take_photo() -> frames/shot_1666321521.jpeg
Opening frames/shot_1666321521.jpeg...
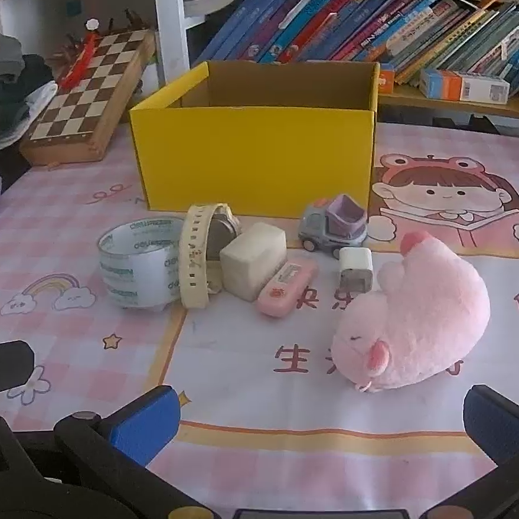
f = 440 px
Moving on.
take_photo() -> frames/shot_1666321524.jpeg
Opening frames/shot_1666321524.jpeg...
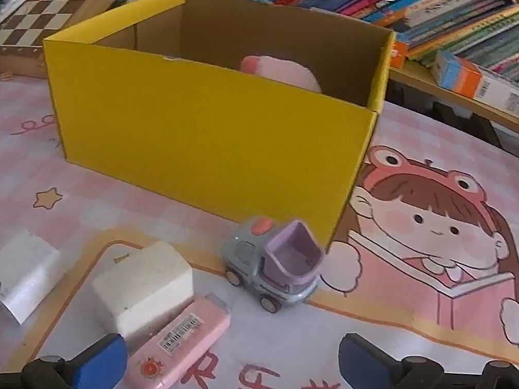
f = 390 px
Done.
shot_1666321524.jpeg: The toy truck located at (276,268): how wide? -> That'd be about 6.0 centimetres.
